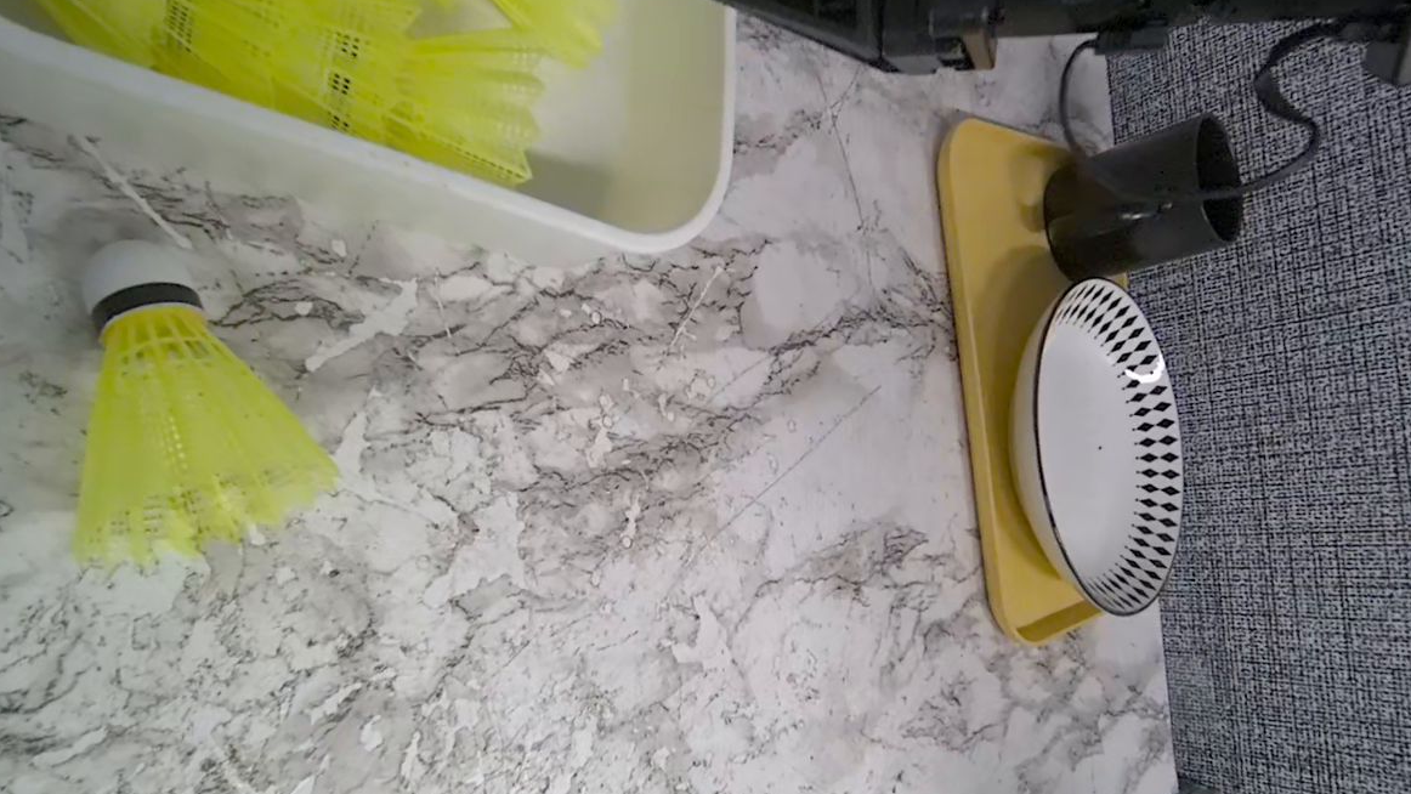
Tell me how wide the black cup is.
7.6 cm wide.
closer one? the yellow tray / the white storage box
The nearer one is the white storage box.
Compare the depth of the shuttlecock seen at <199, 465> and the black cup. Which is farther?
The black cup is further.
